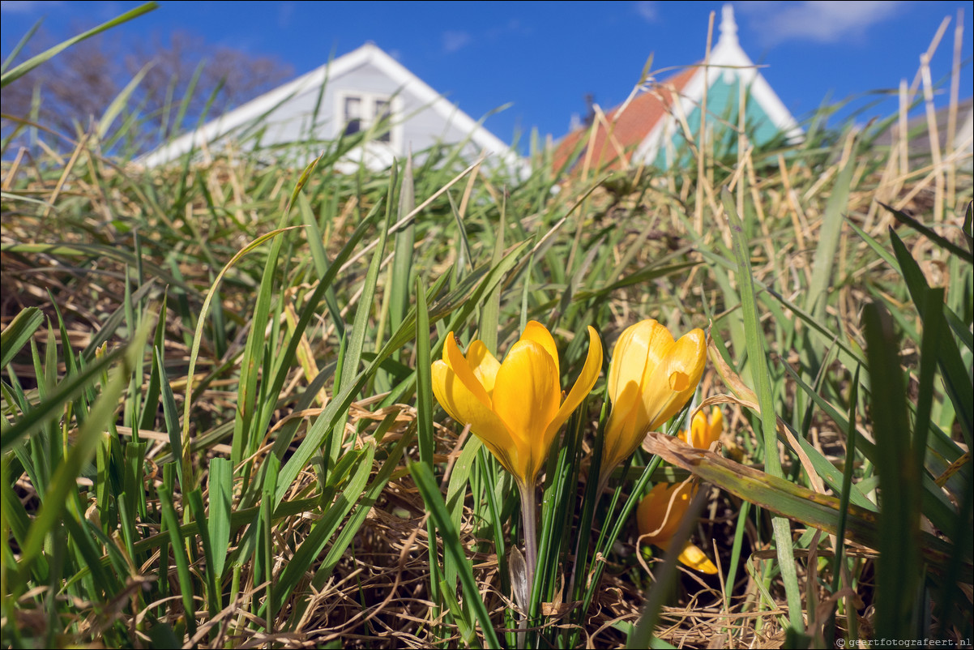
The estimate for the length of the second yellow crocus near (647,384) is 5.0 cm.
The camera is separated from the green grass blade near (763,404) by 20.3 cm.
